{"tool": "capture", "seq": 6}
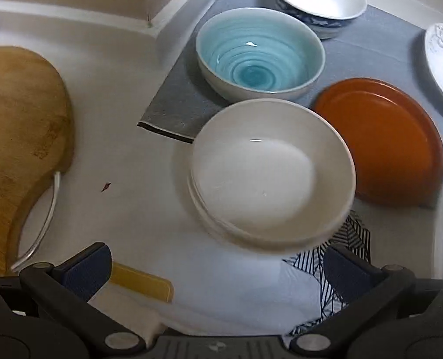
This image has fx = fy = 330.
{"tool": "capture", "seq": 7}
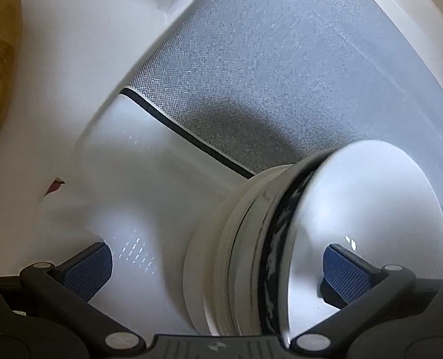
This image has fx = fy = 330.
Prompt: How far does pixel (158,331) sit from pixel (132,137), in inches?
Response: 4.3 inches

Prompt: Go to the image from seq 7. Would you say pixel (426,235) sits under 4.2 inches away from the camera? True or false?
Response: False

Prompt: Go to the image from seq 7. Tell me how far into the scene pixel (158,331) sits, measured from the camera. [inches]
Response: 6.4 inches

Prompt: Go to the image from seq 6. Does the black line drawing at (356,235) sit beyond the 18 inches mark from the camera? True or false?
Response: False

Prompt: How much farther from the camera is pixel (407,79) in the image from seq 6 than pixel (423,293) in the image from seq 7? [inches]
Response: 9.7 inches

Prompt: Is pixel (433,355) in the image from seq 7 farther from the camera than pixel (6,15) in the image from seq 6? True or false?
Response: False

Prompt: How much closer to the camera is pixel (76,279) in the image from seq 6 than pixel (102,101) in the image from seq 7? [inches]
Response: 3.0 inches

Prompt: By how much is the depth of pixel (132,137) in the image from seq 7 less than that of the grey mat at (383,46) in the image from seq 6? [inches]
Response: 6.5 inches

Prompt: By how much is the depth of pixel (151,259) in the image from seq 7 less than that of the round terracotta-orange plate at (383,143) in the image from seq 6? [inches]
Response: 4.7 inches

